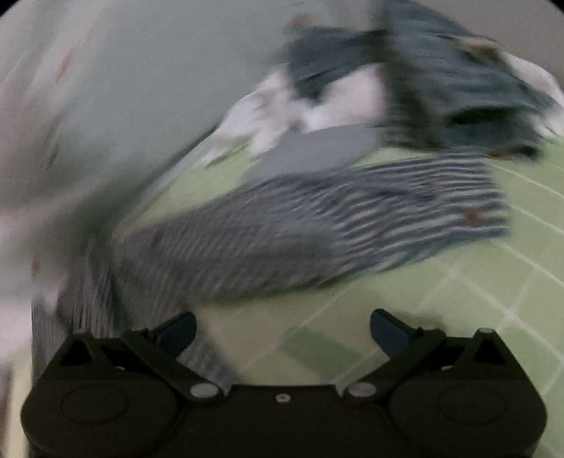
> What is the true 3D distance from the spot at pixel (204, 84) to the mat at (461, 303)?
Options: 33.3 cm | 55.2 cm
55.2 cm
> Need depth of the spot at pixel (228, 137) from the camera.
Options: 76.0 cm | 45.9 cm
45.9 cm
> Guess how far the spot at pixel (434, 136) is from the lens.
Options: 9.3 cm | 18.5 cm | 13.1 cm | 6.5 cm
18.5 cm
> distance from the spot at pixel (228, 137) to the spot at pixel (450, 65)?
Options: 5.9 cm | 11.0 cm | 38.1 cm | 20.4 cm
38.1 cm
> Can you tell how much farther the camera is from the spot at pixel (450, 65) than from the spot at pixel (510, 230)?
Options: 8.0 cm | 12.7 cm | 3.2 cm | 5.1 cm
3.2 cm
> whats closer to the camera the mat at (461, 303) or the spot at pixel (341, 220)
Options: the spot at pixel (341, 220) | the mat at (461, 303)
the mat at (461, 303)
